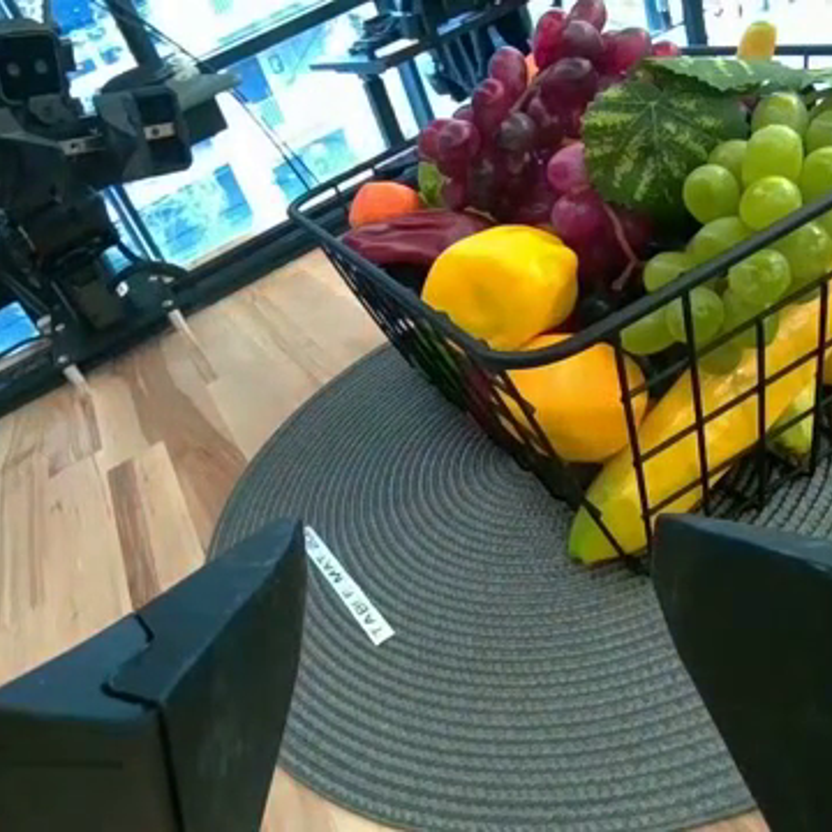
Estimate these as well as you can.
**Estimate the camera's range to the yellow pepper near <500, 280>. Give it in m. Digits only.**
0.284

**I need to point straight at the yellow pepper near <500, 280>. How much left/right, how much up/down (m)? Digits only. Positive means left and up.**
-0.021, +0.004

